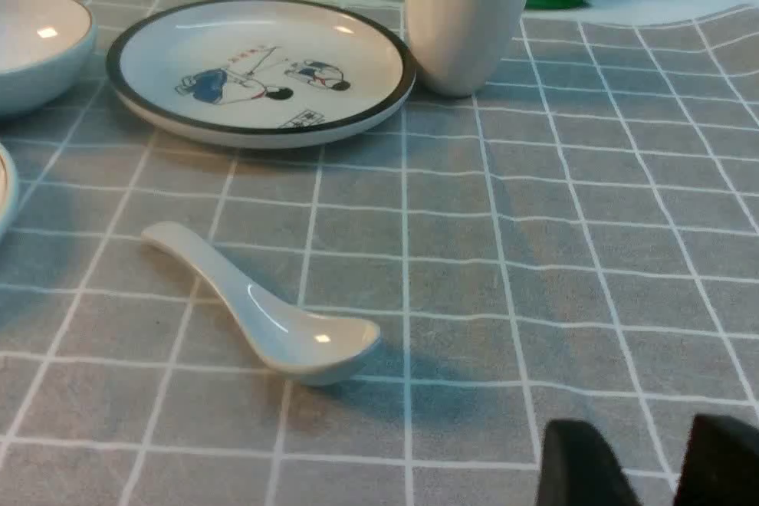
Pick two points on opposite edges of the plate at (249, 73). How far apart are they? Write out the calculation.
Physical span ≈ 18.5 cm
Edge pixels: (108, 74), (415, 74)
Span in the image = 415 − 108 = 307 px
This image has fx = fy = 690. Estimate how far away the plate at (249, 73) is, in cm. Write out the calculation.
Distance = focal length × physical span / span in the image = 690 × 18.5 / 307 = 41.6 cm
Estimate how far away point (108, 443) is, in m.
0.254
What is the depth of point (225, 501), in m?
0.241
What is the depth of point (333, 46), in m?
0.491
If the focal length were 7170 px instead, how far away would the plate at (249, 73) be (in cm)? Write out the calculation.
Distance = focal length × physical span / span in the image = 7170 × 18.5 / 307 = 432.1 cm
